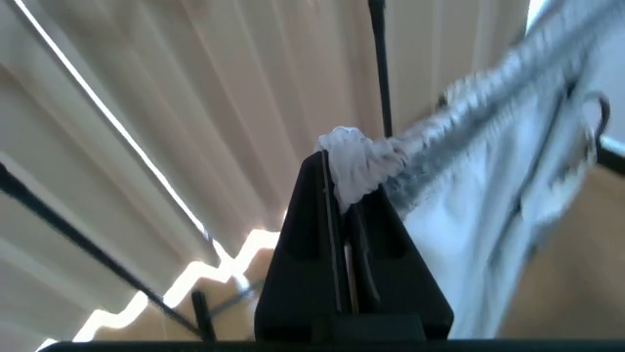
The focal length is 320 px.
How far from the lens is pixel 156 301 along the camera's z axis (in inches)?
33.41

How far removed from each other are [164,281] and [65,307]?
319 mm

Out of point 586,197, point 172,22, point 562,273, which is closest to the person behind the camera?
point 172,22

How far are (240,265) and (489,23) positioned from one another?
1.278 meters

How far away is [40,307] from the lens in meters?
1.043

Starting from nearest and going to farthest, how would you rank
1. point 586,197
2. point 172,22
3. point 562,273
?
point 172,22
point 562,273
point 586,197

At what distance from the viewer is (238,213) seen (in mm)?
1167

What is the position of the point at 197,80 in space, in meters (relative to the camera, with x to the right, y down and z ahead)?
(-0.283, -0.237, 0.818)

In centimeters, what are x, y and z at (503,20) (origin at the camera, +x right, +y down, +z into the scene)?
(70.5, -55.8, 116.8)

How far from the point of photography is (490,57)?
125.6 centimetres

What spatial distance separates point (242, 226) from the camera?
47.83 inches

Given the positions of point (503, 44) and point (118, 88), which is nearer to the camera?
point (118, 88)

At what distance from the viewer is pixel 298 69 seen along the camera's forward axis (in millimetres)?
923

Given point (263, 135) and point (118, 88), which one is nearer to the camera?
point (118, 88)

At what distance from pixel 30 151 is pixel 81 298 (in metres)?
0.603

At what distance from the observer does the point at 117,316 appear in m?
1.200

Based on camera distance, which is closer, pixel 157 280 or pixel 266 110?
pixel 266 110

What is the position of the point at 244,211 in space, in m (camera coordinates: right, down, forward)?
(-0.233, 0.135, 1.163)

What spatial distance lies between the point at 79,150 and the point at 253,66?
0.494 meters

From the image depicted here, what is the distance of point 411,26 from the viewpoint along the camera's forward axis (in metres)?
1.008

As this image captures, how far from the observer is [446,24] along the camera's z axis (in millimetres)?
1061

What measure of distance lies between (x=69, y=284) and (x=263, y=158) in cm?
74.2

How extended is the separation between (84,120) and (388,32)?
85.4cm
